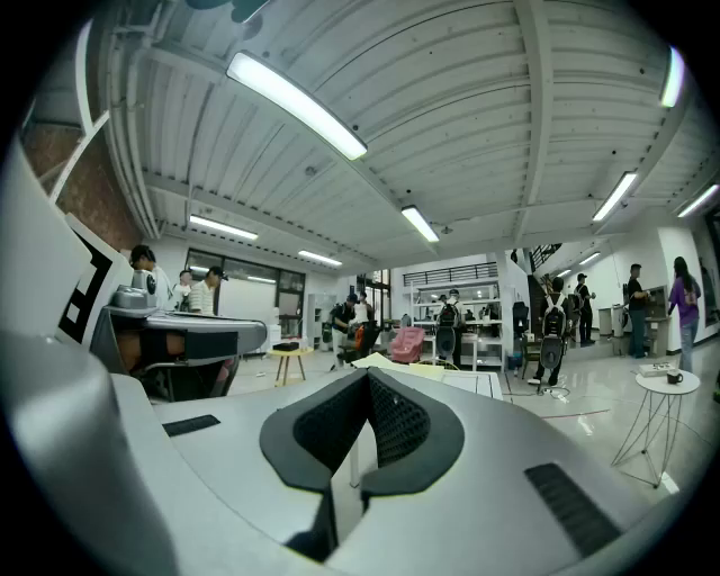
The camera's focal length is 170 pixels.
**Estimate the extra distance from the camera to pixel <315, 276> compared with pixel <432, 171>.**
12.0 feet

**What's the range from the camera to pixel <428, 225>?**
7.5 feet

**Who is nearer to the camera, pixel <332, 279> or pixel <369, 325>?**
pixel <369, 325>

**I need to know which is nearer the camera, pixel <495, 200> or pixel <304, 285>.**
pixel <495, 200>

